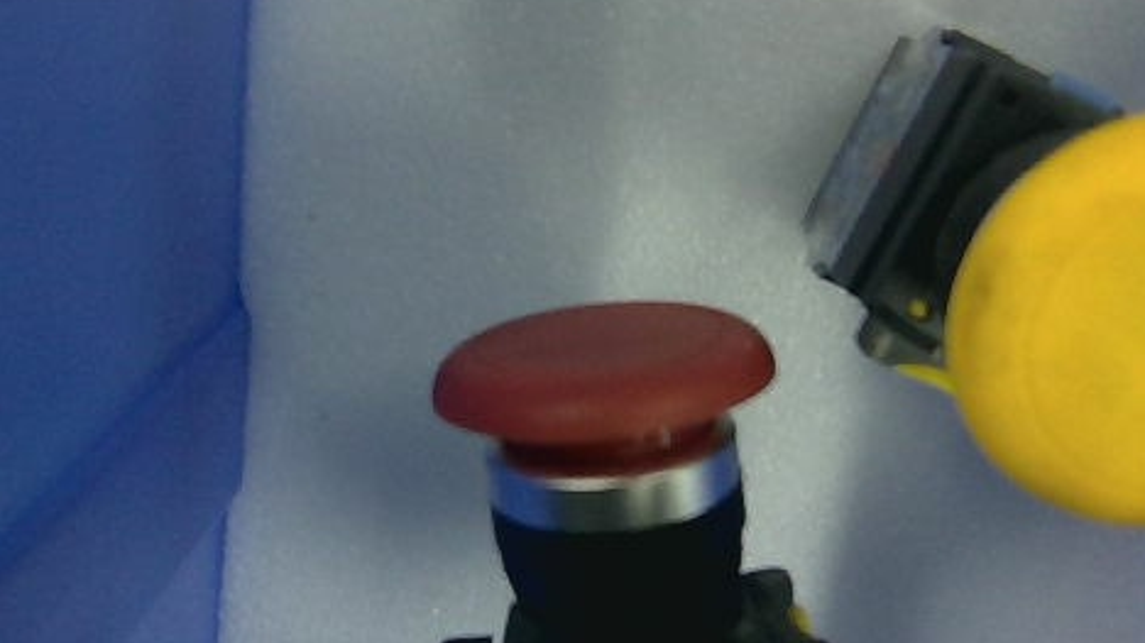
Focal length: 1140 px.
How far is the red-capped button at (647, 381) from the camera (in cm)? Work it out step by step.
Physical span ≈ 4.0 cm
Edge pixels: (433, 397), (773, 373)
Span in pixels = √((773 - 433)² + (397 - 373)²) = 341 px
Depth = focal length · physical span / span in pixels = 1140 · 4.0 / 341 = 13.4 cm
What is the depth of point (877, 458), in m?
0.18
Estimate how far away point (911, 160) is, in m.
0.14
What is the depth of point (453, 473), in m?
0.19
